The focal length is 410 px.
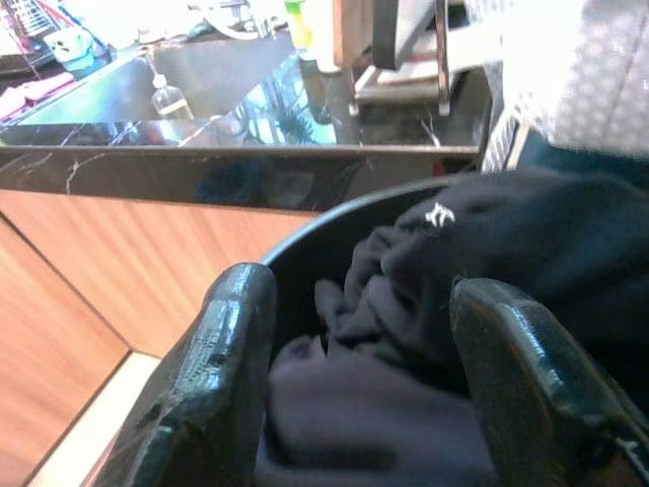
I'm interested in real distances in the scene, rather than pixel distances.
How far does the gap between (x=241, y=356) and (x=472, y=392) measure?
0.059 meters

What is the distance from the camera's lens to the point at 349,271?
0.859 feet

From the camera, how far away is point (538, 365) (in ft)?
0.215

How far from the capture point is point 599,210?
0.142m

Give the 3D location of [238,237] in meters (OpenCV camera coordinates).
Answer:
(-0.161, -0.007, 0.713)

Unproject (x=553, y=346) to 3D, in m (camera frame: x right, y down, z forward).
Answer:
(0.037, 0.017, 0.068)

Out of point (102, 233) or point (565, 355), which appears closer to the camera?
point (565, 355)

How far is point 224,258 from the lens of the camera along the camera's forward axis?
2.532 ft

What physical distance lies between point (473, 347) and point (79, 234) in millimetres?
983

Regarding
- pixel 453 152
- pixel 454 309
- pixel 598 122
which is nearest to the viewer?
pixel 454 309

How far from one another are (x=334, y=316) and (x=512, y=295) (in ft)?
0.529

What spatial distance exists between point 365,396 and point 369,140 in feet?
1.008

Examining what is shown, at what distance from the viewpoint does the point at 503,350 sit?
0.074m

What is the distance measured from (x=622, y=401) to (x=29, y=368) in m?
1.302

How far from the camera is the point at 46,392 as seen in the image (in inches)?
42.29

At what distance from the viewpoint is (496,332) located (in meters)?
0.077

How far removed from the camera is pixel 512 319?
7.5 centimetres

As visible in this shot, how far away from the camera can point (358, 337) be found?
0.207m

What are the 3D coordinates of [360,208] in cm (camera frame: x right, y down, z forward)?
(2.0, -2.3, 27.8)

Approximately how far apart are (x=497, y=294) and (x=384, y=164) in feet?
1.096

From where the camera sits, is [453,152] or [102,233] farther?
[102,233]

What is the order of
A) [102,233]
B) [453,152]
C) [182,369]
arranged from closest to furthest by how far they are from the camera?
[182,369]
[453,152]
[102,233]

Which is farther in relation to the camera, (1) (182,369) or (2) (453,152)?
(2) (453,152)
